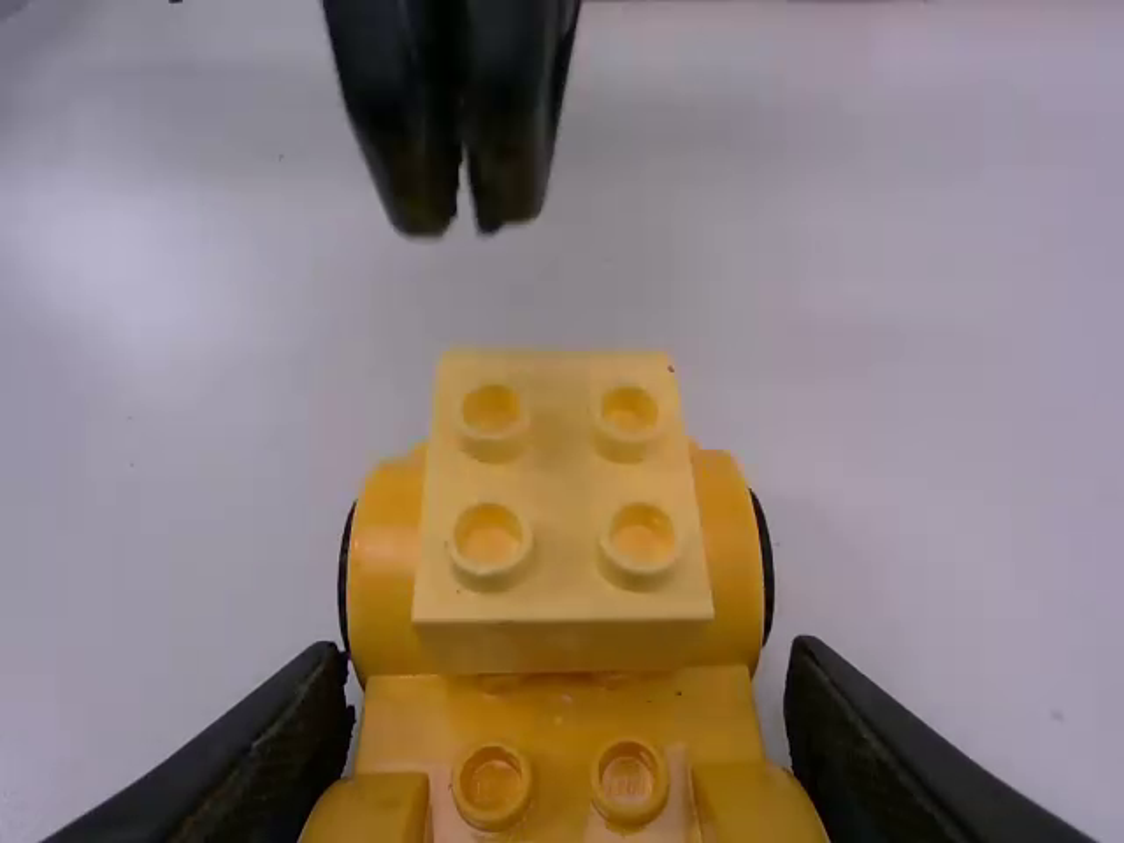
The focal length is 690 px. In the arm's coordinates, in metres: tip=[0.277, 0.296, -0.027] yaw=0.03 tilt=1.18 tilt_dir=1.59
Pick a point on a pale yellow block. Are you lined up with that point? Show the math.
Pale yellow block: at (562, 589)
Going straight down, the gripper lands at: (569, 682)
Offset right in the image: about -0.001 m
Offset up in the image: about 0.001 m
Image right, in the arm's axes = (cos(yaw), sin(yaw)) = (cos(0.03), sin(0.03)) = (1.000, 0.030)
Image up, in the arm's axes = (-sin(yaw), cos(yaw)) = (-0.030, 1.000)
Move = offset right * image right + offset up * image up = -0.001 * (1.000, 0.030) + 0.001 * (-0.030, 1.000) = (-0.001, 0.001) m
Goal = tip + move = (0.277, 0.296) + (-0.001, 0.001) = (0.276, 0.297) m
Distance to move = sqrt((-0.001)^2 + 0.001^2) = 0.001 m
Lined up (within 0.02 m)? 0.001 < 0.02, so yes
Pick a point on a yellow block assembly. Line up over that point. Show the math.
Yellow block assembly: at (562, 640)
Going straight down, the gripper lands at: (569, 682)
Offset right in the image: about -0.001 m
Offset up in the image: about -0.002 m
Image right, in the arm's axes = (cos(yaw), sin(yaw)) = (cos(0.03), sin(0.03)) = (1.000, 0.030)
Image up, in the arm's axes = (-sin(yaw), cos(yaw)) = (-0.030, 1.000)
Move = offset right * image right + offset up * image up = -0.001 * (1.000, 0.030) + (-0.002) * (-0.030, 1.000) = (-0.001, -0.002) m
Goal = tip + move = (0.277, 0.296) + (-0.001, -0.002) = (0.276, 0.294) m
Distance to move = sqrt((-0.001)^2 + (-0.002)^2) = 0.002 m
Lined up before the move (within 0.02 m)? 0.002 < 0.02, so yes
